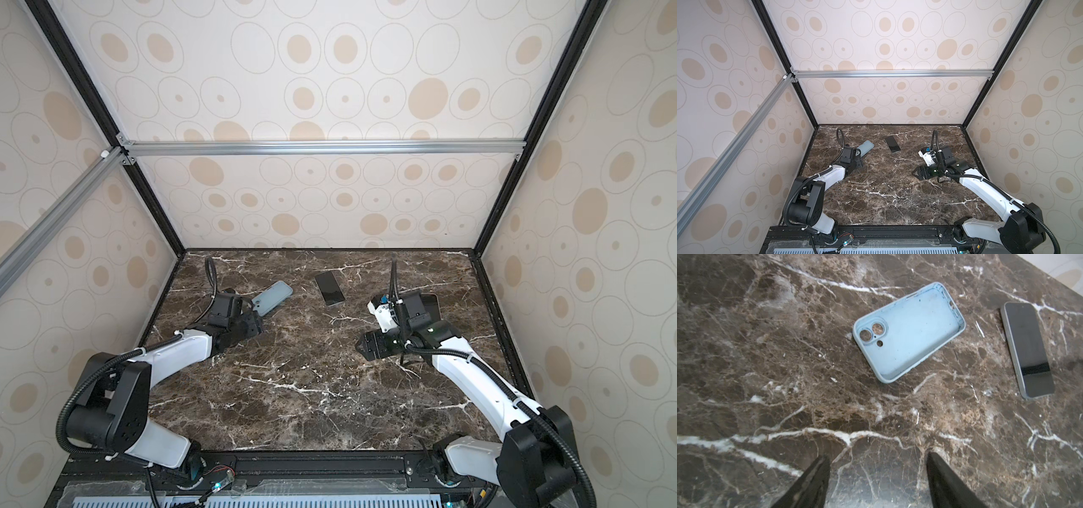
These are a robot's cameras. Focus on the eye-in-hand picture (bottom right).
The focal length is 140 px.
end effector to the cut-outs at (877, 329) axial = 11.9 cm
vertical aim offset for the cut-outs at (877, 329), gripper frame = up: 6.3 cm
